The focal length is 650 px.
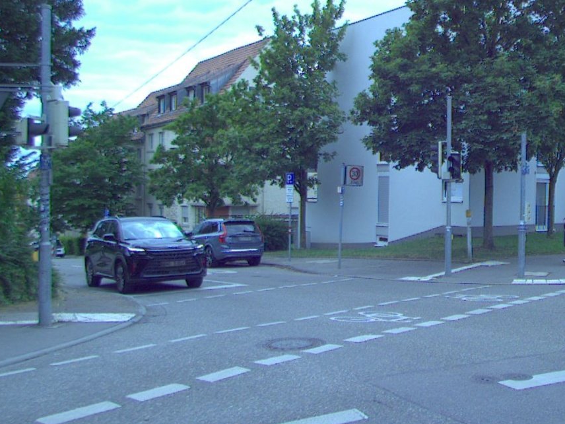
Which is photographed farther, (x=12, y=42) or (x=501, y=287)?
(x=12, y=42)

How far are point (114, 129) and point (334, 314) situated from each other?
5135 cm

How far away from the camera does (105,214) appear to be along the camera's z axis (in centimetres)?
5375

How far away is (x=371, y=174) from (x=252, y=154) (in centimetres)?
551

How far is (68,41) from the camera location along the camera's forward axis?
15451 millimetres

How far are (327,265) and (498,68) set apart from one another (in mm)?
7192

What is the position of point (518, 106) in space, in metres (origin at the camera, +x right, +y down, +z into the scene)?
(6.28, -2.71, 16.52)

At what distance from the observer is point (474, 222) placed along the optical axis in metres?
25.2

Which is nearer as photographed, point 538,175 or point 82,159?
point 538,175

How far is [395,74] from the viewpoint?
60.2 feet

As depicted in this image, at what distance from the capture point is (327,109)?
91.7 feet

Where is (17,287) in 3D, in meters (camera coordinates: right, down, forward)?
(-4.44, 1.24, 12.09)

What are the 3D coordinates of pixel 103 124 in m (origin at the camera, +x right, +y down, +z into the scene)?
(-14.51, -7.03, 57.39)

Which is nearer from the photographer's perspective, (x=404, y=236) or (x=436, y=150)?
(x=436, y=150)

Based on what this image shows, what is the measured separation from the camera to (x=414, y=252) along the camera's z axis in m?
20.6

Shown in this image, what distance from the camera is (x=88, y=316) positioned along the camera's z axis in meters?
9.70

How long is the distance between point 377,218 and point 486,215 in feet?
30.9

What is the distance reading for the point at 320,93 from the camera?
33897 mm

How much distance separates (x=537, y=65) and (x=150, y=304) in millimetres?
13551

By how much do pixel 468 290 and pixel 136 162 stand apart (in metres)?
50.5

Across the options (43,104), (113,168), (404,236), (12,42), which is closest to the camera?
(43,104)

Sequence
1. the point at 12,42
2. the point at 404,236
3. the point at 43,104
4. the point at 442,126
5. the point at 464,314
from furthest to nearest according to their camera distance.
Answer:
the point at 404,236, the point at 442,126, the point at 12,42, the point at 43,104, the point at 464,314

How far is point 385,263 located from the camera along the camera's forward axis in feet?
60.1
